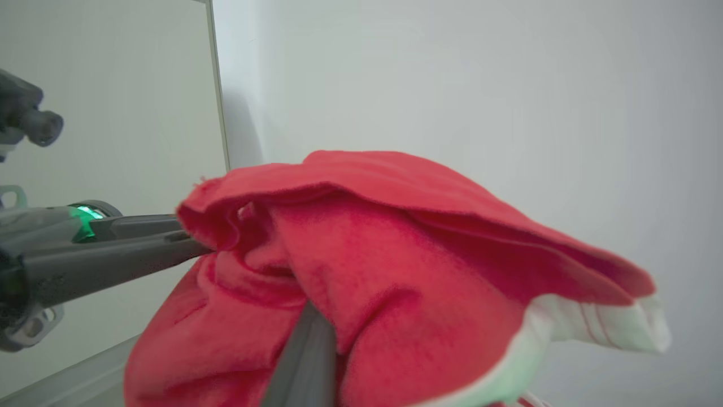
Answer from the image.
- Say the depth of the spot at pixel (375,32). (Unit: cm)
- 52.7 centimetres
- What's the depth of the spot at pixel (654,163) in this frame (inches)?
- 13.0 inches
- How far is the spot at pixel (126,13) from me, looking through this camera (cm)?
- 43.4 centimetres
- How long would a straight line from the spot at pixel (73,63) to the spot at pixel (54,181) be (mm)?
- 178 millimetres
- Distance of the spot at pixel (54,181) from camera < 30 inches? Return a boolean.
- true
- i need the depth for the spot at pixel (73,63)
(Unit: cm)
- 38.2 centimetres
